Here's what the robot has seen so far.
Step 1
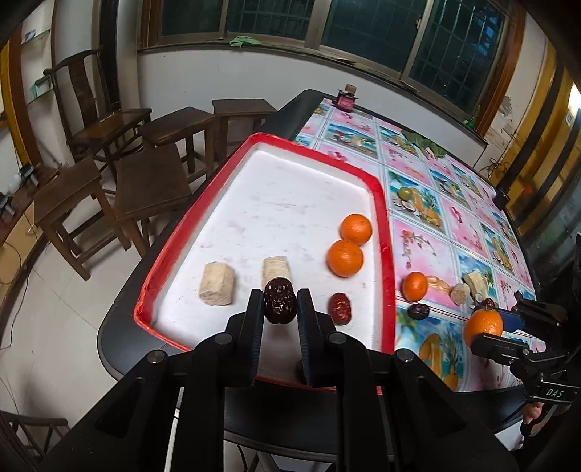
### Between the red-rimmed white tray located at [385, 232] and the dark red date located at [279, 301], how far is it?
190mm

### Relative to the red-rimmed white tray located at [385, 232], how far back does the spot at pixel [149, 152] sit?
511mm

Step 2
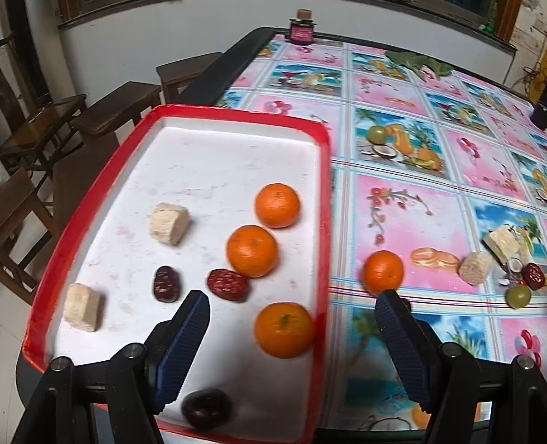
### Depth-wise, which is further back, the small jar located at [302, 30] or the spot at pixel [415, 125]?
the small jar located at [302, 30]

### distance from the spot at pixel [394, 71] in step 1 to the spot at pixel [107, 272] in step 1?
2083mm

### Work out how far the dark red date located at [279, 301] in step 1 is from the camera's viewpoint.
117mm

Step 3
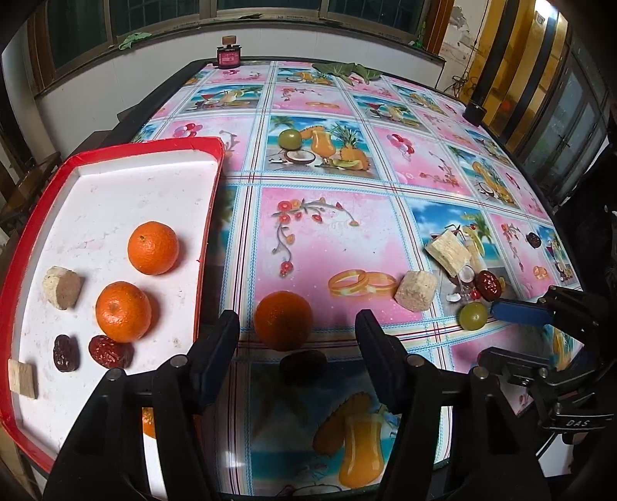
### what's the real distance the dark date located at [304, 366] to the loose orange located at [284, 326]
29mm

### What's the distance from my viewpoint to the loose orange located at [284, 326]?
122mm

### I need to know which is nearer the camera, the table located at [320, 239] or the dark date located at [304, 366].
the dark date

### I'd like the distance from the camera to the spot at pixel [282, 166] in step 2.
281mm

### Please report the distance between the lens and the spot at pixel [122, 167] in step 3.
197mm

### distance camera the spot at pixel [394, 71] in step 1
1022mm

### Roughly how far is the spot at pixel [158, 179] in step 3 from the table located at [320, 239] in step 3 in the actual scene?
166mm

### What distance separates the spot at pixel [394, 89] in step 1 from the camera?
1033mm

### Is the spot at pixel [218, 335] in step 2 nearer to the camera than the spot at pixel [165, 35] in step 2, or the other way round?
the spot at pixel [218, 335] in step 2

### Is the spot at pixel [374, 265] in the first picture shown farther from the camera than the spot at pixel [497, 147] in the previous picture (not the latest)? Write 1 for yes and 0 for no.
0

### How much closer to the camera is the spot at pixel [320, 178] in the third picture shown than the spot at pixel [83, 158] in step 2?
523mm

